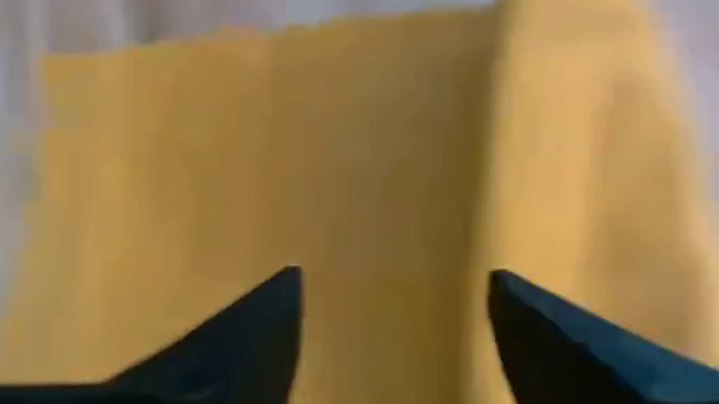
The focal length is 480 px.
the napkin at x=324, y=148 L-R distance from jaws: 2 centimeters left
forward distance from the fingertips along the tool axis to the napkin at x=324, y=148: 10 centimeters
